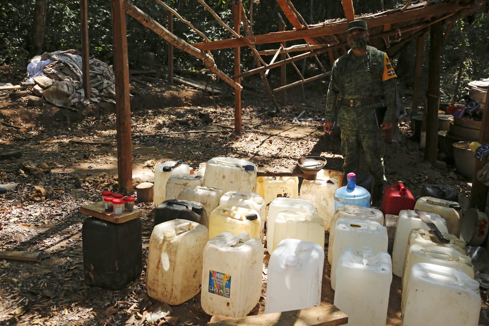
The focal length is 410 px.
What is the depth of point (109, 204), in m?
3.184
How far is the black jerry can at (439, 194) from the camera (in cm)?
444.9
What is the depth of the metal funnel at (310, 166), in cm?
487.9
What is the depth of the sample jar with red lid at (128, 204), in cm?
322.1
